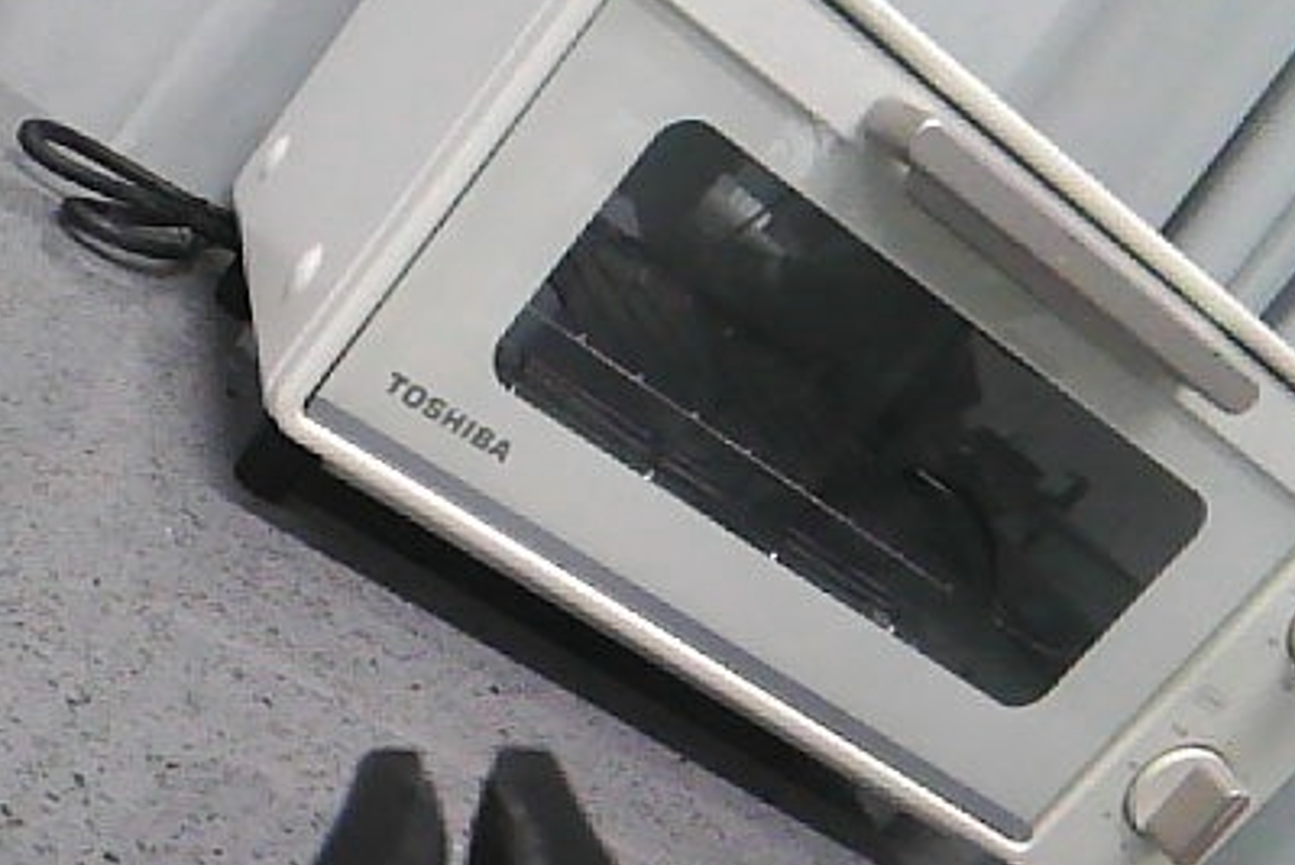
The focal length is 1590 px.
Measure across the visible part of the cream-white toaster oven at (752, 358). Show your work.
Actual size ≈ 40.0 cm
Endpoints: (354, 21), (1268, 796)
Size in the image = √((1268 − 354)² + (796 − 21)²) = 1198 px
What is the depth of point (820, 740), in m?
0.490
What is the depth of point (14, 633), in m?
0.314
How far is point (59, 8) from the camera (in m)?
0.647
